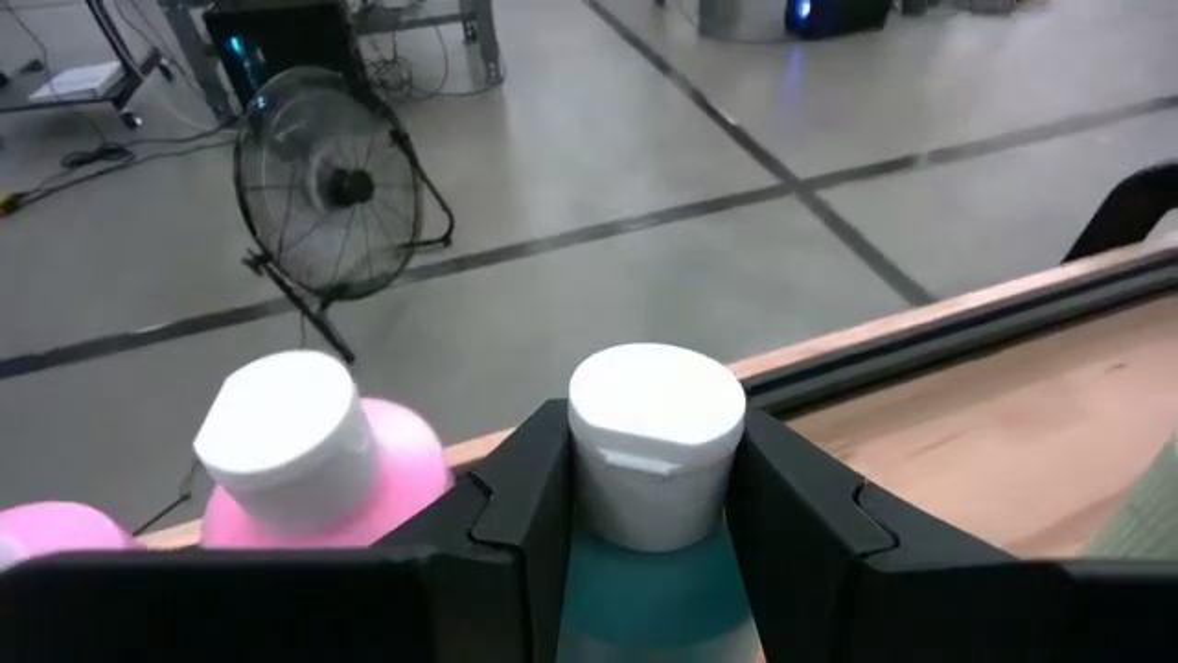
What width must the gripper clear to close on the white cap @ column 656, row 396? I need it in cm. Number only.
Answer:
2.3
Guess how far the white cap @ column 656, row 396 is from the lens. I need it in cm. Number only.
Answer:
9.1
